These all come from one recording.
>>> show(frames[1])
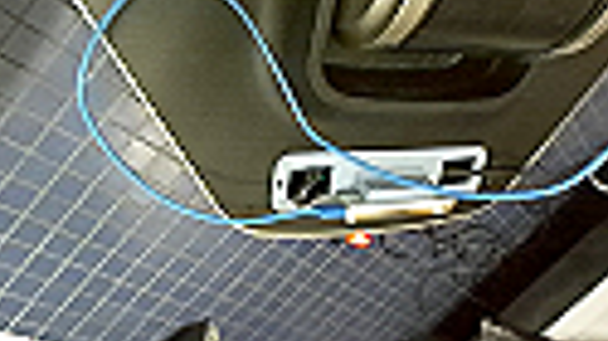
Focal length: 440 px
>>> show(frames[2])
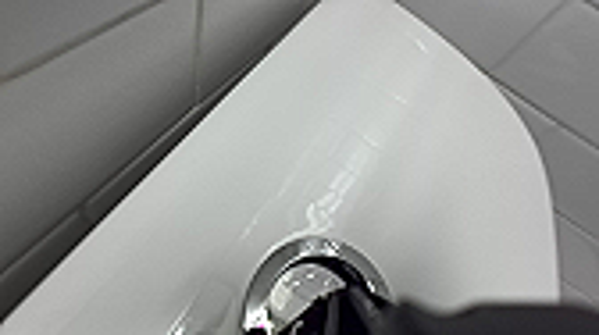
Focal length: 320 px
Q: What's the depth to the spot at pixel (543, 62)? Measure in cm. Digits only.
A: 25.3
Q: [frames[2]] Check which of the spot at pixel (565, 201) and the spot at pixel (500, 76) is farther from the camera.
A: spot at pixel (565, 201)
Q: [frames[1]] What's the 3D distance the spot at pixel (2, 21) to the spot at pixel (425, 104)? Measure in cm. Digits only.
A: 50.6
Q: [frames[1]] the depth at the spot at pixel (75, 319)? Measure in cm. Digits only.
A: 74.9
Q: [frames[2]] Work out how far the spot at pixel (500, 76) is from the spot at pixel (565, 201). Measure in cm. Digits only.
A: 15.4
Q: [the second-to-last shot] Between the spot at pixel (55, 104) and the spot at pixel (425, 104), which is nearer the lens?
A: spot at pixel (425, 104)
